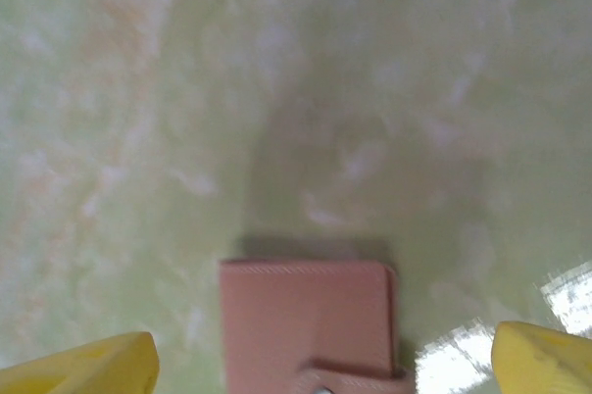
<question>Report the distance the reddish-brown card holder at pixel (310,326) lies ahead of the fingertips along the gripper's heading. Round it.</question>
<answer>In the pointing direction, the distance still to close between the jaws and the reddish-brown card holder is 2 inches.</answer>
